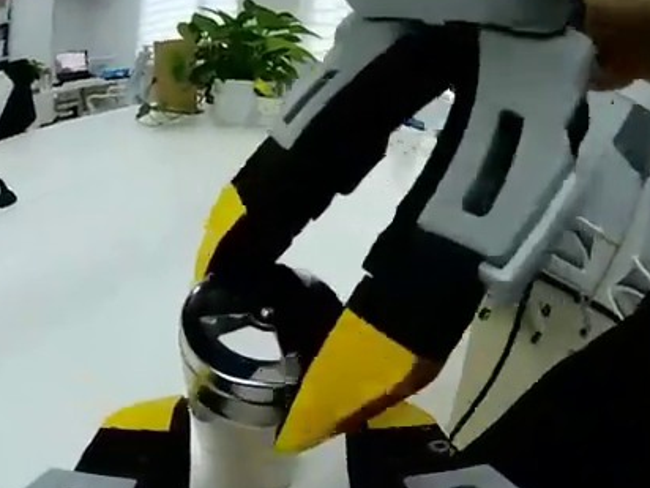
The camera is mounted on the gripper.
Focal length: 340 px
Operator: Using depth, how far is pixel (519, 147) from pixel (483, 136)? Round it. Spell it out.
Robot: One centimetre
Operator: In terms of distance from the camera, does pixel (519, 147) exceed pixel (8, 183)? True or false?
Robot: False
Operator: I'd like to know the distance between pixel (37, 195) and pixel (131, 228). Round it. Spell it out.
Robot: Twenty-two centimetres
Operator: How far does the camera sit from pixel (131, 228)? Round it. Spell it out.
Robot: Thirty-three centimetres
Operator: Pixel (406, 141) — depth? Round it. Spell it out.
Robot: Seventy-six centimetres
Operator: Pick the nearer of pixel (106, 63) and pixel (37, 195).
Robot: Pixel (37, 195)
